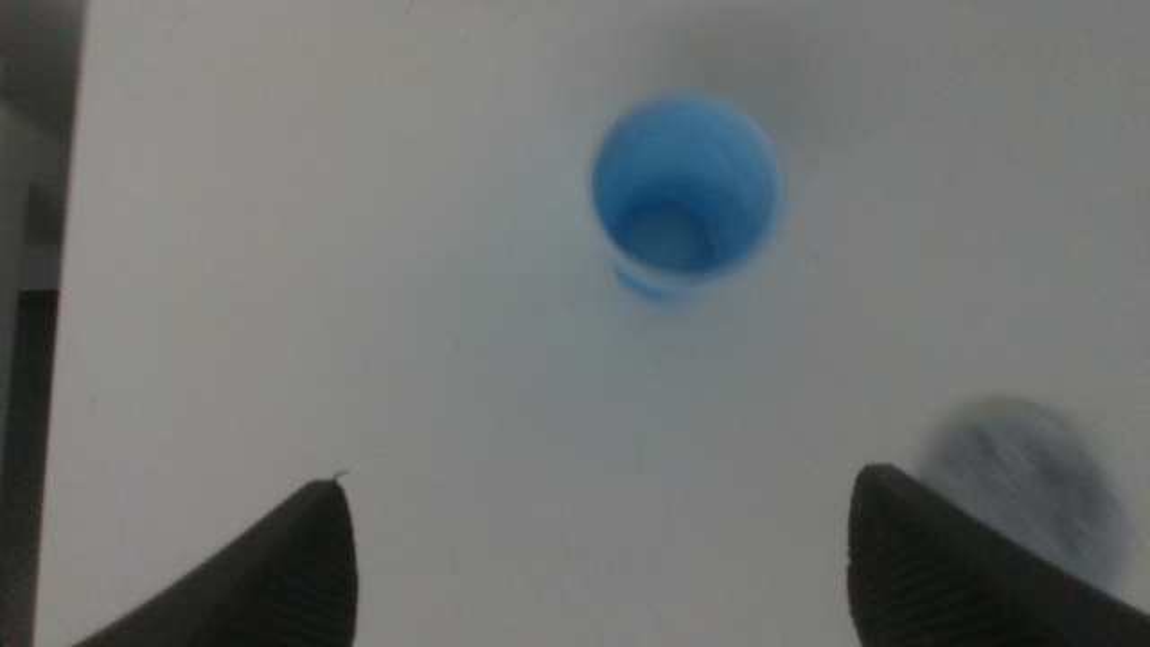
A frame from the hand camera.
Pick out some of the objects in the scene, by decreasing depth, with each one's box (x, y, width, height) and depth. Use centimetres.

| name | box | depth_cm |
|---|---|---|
| blue plastic cup | [591, 95, 192, 203] | 34.5 |
| gray round object | [920, 399, 208, 192] | 34.3 |

